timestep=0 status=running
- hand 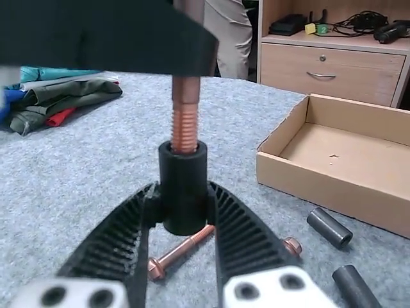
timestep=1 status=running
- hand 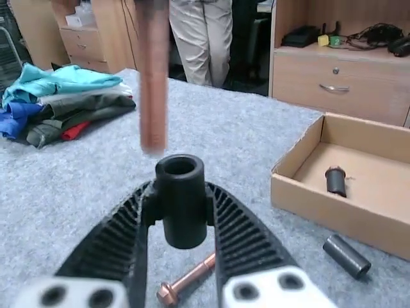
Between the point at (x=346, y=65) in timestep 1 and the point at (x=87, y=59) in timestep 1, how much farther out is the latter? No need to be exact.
~0.87 meters
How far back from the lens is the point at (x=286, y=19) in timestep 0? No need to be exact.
~1.45 meters
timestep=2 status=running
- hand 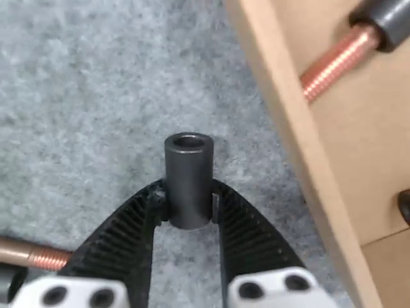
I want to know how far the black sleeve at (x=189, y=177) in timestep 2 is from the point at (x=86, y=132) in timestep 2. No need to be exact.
~0.04 meters
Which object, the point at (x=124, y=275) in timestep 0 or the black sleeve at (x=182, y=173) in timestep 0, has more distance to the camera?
the black sleeve at (x=182, y=173) in timestep 0
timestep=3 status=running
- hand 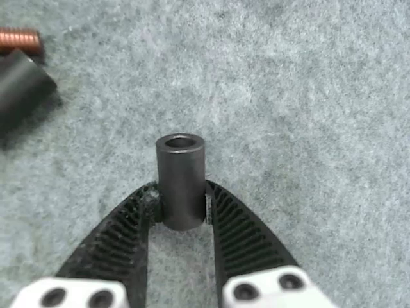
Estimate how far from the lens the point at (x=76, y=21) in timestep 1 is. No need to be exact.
~2.03 meters
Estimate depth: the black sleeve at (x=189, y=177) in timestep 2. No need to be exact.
~0.10 meters
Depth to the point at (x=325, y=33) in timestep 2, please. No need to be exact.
~0.10 meters
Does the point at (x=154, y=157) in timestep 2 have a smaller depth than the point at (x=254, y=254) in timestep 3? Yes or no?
no
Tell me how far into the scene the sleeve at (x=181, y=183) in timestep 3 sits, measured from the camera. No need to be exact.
~0.11 meters
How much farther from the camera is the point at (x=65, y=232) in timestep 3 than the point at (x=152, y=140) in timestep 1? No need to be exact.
0.02 meters
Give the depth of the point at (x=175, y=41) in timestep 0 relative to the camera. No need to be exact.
~0.09 meters
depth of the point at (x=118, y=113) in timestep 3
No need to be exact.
~0.13 meters
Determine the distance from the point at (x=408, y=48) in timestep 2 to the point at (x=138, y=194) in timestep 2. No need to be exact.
~0.12 meters
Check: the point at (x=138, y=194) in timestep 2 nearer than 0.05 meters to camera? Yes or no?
no
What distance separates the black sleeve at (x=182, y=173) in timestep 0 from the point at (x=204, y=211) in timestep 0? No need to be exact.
~0.02 meters
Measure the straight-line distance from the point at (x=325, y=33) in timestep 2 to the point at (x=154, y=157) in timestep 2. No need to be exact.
~0.08 meters
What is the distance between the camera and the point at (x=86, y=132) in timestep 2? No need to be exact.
~0.11 meters
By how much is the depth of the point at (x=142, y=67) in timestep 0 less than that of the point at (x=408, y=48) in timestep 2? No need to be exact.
0.02 meters
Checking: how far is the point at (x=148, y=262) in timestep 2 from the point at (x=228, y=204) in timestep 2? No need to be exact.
~0.04 meters
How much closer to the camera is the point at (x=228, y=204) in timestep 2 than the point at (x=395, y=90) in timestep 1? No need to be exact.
0.97 meters
